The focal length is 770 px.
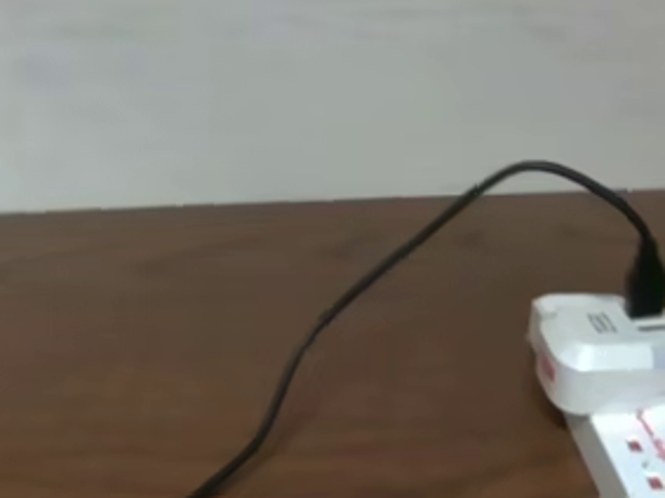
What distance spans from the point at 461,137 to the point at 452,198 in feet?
0.160

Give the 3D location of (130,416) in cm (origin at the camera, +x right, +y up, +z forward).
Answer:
(-10.4, -8.6, 38.5)

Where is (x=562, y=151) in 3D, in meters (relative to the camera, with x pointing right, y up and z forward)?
(0.181, 0.076, 0.613)

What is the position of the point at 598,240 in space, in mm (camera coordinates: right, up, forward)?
(186, 5, 540)

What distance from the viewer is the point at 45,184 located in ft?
2.016

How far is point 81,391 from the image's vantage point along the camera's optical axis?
0.405 meters

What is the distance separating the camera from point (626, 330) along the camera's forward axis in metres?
0.335

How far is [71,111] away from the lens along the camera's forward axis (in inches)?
23.22

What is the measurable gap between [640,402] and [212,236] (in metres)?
0.338

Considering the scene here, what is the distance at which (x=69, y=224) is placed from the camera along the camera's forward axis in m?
0.601

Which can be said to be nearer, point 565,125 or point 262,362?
point 262,362

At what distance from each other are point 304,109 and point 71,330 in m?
0.247

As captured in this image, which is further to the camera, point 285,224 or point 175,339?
point 285,224

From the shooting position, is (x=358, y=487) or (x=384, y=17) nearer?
(x=358, y=487)

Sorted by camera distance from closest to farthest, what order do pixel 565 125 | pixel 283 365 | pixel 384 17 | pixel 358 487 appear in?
pixel 358 487
pixel 283 365
pixel 384 17
pixel 565 125

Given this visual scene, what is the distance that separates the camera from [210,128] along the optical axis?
599 millimetres

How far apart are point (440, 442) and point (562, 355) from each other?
0.072 meters

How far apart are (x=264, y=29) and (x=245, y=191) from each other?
0.127 meters

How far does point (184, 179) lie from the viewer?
0.617 metres

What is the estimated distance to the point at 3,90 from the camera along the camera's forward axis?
22.90 inches

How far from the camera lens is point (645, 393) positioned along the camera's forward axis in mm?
332

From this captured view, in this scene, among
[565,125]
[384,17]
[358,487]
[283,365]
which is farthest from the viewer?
[565,125]

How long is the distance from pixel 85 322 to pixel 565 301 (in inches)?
11.19
